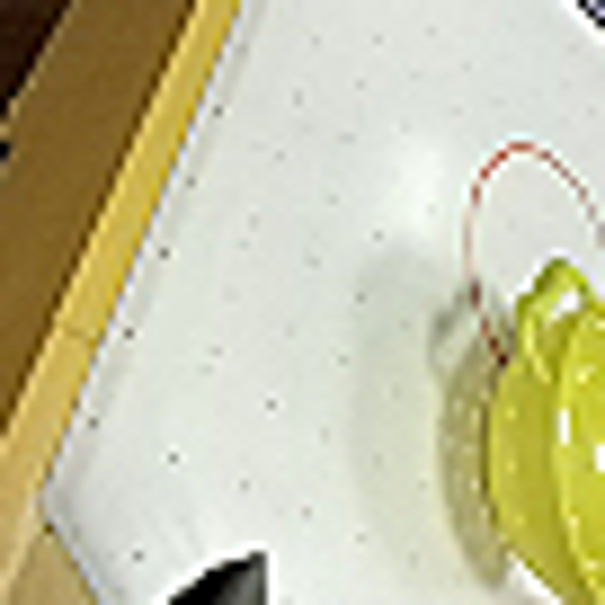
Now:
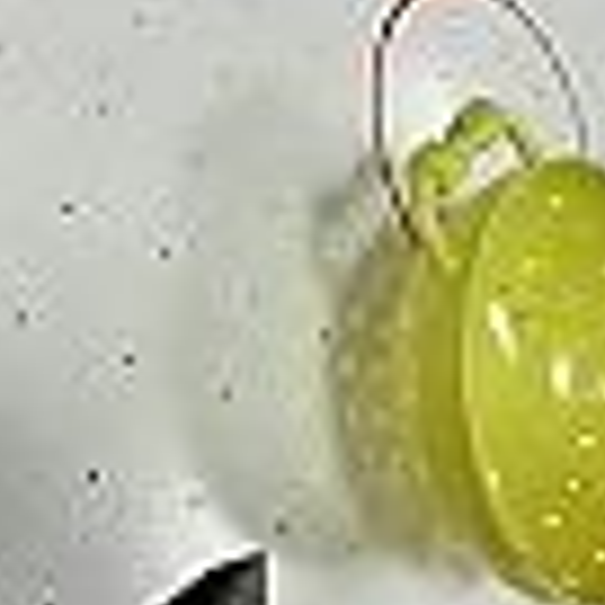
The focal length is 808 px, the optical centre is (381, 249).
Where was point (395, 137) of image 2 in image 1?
[482, 274]
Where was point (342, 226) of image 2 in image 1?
[449, 339]
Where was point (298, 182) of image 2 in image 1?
[421, 308]
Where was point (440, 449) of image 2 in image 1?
[535, 504]
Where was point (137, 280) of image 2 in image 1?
[329, 379]
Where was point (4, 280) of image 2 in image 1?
[260, 379]
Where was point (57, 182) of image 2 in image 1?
[287, 313]
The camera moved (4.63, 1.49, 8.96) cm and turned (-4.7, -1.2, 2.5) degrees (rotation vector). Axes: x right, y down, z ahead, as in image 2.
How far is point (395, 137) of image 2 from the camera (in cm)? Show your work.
Same point in image 1: (482, 274)
Lens distortion: small
Corrected for the turn = (482, 274) rotated by (4.7, 1.2, -2.5) degrees = (499, 203)
Parallax in x = 499 - 395 = 104 px
Pixels from centre = 499 - 381 = 118 px
Depth = (focal length * move right - pixels from centre * move ahead) / parallax = (808 * 4.63 - 118 * 8.96) / 104 = (3741.04 - 1057.28) / 104 = 2683.76 / 104 = 25.8 cm
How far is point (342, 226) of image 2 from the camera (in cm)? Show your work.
Same point in image 1: (449, 339)
Lens distortion: small
Corrected for the turn = (449, 339) rotated by (4.7, 1.2, -2.5) degrees = (468, 269)
Parallax in x = 468 - 342 = 126 px
Pixels from centre = 468 - 381 = 87 px
Depth = (focal length * move right - pixels from centre * move ahead) / parallax = (808 * 4.63 - 87 * 8.96) / 126 = (3741.04 - 779.52) / 126 = 2961.52 / 126 = 23.5 cm
